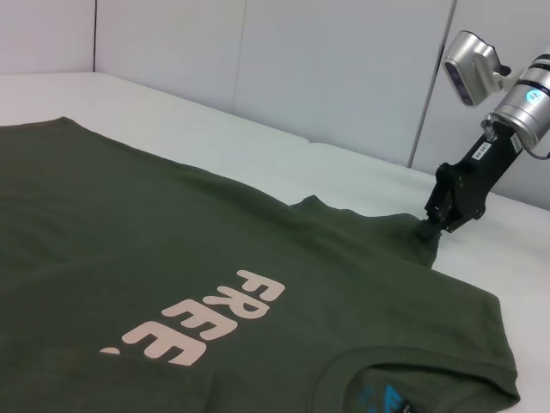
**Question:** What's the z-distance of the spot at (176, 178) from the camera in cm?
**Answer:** 63.7

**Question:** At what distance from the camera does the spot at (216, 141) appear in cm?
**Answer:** 81.6

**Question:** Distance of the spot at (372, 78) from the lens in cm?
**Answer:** 84.7

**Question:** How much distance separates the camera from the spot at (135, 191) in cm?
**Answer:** 58.1

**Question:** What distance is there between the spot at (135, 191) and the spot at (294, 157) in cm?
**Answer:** 29.8

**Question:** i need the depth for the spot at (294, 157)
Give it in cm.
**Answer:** 80.5

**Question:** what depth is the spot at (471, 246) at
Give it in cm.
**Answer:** 59.4

